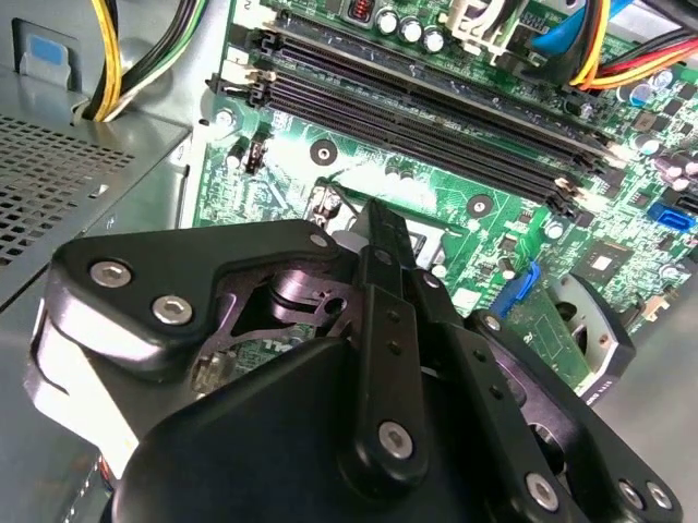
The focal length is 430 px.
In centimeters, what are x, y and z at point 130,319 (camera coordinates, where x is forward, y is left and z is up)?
(6.6, 3.3, -0.9)

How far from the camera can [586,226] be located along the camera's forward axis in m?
0.18

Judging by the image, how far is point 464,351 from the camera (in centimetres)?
9.6

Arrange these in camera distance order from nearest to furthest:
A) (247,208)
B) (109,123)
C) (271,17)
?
1. (271,17)
2. (109,123)
3. (247,208)

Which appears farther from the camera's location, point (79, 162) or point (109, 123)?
point (109, 123)

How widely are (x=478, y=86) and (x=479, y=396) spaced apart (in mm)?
124

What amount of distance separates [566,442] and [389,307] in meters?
0.05

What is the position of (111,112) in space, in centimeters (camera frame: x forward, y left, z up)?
(17.1, 9.4, 5.8)

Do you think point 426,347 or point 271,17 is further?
point 271,17

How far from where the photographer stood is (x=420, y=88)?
0.17 meters

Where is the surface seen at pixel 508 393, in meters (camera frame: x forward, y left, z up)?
(0.088, -0.033, -0.028)

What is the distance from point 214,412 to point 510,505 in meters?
0.04

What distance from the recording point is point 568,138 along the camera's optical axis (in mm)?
151

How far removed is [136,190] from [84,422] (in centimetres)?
9.5

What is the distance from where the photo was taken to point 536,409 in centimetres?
10.6

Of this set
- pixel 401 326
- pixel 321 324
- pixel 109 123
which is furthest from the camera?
pixel 109 123

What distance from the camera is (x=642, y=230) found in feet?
0.67

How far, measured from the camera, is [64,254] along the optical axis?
0.07 m

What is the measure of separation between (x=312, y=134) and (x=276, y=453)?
0.15 m

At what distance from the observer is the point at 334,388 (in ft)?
0.26

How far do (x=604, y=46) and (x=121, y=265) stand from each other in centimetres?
18.1

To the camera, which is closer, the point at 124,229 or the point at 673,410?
the point at 124,229

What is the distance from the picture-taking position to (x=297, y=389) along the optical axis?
7.4 centimetres
